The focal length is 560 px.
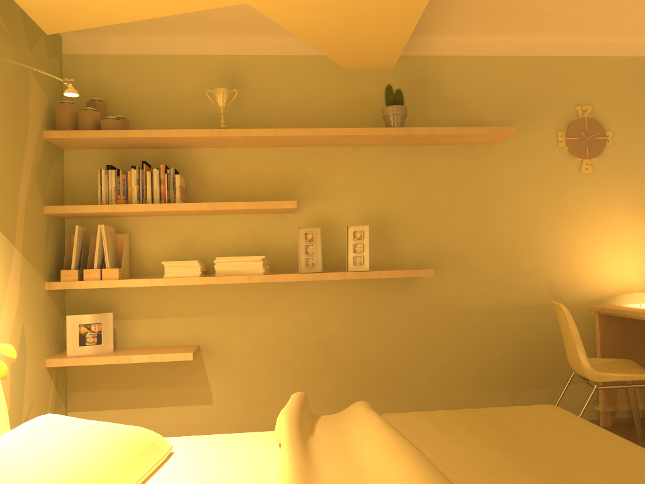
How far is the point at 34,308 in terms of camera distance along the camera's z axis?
278 cm

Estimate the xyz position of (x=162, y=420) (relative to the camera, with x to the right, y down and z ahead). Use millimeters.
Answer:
(-928, 1031, 3235)

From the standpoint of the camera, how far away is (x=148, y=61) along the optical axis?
3316 mm

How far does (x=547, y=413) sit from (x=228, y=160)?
2183mm

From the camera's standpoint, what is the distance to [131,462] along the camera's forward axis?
1.66m

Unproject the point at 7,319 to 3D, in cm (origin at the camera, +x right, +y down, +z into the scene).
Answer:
(-141, 34, 250)

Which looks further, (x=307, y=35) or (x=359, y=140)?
(x=359, y=140)

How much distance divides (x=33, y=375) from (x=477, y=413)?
210cm

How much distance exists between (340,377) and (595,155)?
2.12 meters

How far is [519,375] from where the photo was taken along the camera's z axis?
3448 millimetres

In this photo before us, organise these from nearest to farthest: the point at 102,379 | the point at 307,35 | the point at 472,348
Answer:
1. the point at 307,35
2. the point at 102,379
3. the point at 472,348

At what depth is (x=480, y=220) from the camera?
3.47 meters

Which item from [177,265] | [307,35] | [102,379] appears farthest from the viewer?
[102,379]

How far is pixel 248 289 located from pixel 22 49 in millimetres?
1700

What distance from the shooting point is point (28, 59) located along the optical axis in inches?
110

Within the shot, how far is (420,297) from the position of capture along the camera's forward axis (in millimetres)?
3410

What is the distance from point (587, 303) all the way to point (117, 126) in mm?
3001

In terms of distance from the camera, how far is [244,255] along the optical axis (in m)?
3.32

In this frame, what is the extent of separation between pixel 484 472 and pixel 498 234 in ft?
6.99

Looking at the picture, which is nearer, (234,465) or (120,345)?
(234,465)

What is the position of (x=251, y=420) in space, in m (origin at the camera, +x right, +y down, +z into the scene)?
(-0.42, 1.05, 3.28)

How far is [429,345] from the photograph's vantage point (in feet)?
11.2

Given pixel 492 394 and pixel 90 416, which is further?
pixel 492 394
